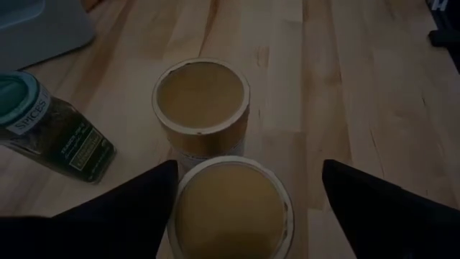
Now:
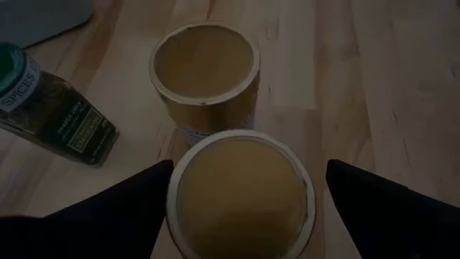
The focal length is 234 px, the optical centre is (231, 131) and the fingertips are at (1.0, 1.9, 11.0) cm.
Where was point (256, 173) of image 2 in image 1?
[244, 197]
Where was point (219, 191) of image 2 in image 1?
[212, 212]
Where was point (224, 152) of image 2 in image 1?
[217, 178]
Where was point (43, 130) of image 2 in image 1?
[49, 151]
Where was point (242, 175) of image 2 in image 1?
[232, 199]
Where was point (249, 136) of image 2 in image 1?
[239, 161]
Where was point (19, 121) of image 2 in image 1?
[27, 142]
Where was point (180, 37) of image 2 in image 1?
[179, 71]
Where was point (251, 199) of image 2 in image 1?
[239, 220]
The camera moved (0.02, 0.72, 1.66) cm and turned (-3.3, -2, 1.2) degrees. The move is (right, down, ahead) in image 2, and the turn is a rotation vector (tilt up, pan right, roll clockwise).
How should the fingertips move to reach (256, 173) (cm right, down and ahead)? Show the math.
Match in image 1: (244, 197)
Lens distortion: small
Corrected for the turn = (244, 197) rotated by (3.3, 2, -1.2) degrees = (253, 182)
Shift in y = 182 - 173 = 9 px, too small to triangulate
Estimated depth ≈ 9.4 cm
Right of the camera = (x - centre x) × depth / focal length = (256 - 231) × 9.4 / 234 = 1.0 cm
Down from the camera = (y - centre y) × depth / focal length = (173 - 131) × 9.4 / 234 = 1.7 cm
Offset = (right, down, depth) - fingertips = (1.0, 1.7, 9.4) - (1.0, 1.9, 11.0) = (0.0, -0.2, -1.6) cm
Between the fingers? yes
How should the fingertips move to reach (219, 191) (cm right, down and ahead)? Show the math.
Match in image 1: (212, 212)
Lens distortion: small
Corrected for the turn = (212, 212) rotated by (3.3, 2, -1.2) degrees = (222, 197)
Shift in y = 197 - 191 = 6 px, too small to triangulate
Estimated depth ≈ 9.2 cm
Right of the camera = (x - centre x) × depth / focal length = (219 - 231) × 9.2 / 234 = -0.5 cm
Down from the camera = (y - centre y) × depth / focal length = (191 - 131) × 9.2 / 234 = 2.4 cm
Offset = (right, down, depth) - fingertips = (-0.5, 2.4, 9.2) - (1.0, 1.9, 11.0) = (-1.5, 0.5, -1.8) cm
Between the fingers? yes
